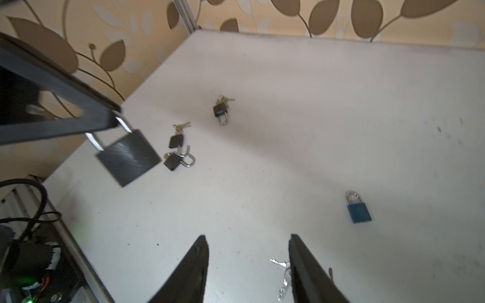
If the small blue padlock located at [357, 208] is towed to the left on screen, is it being pulled toward the grey padlock located at [130, 156]? Return JSON.
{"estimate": "yes"}
If the gripper traveled in a straight line from the camera to each object, which trip would be longer, the grey padlock located at [130, 156] or the silver key located at [283, 265]? Return JSON.
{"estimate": "the silver key"}
In the camera's view, which way would the small blue padlock located at [357, 208] need to slide to line up with the silver key located at [283, 265]: left or right? Return JSON.
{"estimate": "left"}
If a scanner moves across this frame right to left, which of the grey padlock located at [130, 156] or the silver key located at [283, 265] gets scanned earlier? Return JSON.
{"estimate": "the silver key"}
Imagine walking toward the camera from a point far beyond both objects along its line of sight. Which would you reach second, the small blue padlock located at [357, 208] or the grey padlock located at [130, 156]? Return JSON.
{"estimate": "the grey padlock"}
To crop the silver key located at [283, 265] out of the photo while keeping the small blue padlock located at [357, 208], which edge should you trim from: top or bottom? Return JSON.
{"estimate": "bottom"}
